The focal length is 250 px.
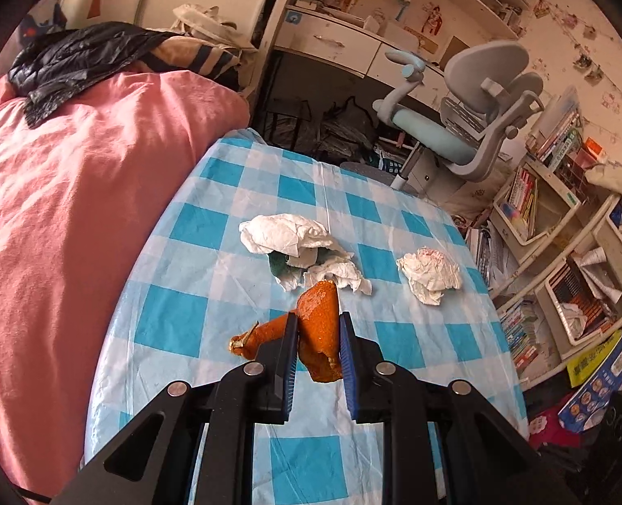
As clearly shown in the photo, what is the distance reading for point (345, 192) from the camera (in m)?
0.402

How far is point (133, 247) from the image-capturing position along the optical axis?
204mm

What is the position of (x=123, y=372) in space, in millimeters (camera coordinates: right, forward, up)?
(-140, 132, -88)

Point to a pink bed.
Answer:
(72, 196)

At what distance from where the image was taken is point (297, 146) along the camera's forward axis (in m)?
1.339

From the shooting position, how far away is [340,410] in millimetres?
175

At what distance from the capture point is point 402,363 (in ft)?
0.736

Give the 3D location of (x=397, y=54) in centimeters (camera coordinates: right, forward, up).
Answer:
(25.8, 55.7, 60.3)

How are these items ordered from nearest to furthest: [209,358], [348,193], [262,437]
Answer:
[262,437]
[209,358]
[348,193]

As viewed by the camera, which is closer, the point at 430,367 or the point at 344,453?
the point at 344,453

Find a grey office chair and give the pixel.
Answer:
[472, 126]

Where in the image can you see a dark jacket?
(72,53)

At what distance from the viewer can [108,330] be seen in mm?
148

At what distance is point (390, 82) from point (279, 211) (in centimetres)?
100.2

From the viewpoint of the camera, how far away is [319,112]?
1424 millimetres

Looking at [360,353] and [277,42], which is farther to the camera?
[277,42]

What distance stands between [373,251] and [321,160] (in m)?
1.200

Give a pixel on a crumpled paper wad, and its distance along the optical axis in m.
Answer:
(430, 271), 0.289 m

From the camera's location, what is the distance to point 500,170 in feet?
2.487

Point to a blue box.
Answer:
[603,380]

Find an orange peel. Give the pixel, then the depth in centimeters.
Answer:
(320, 323), 11.5 centimeters

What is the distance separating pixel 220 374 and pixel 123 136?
0.312 m

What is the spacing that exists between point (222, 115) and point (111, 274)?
386 mm
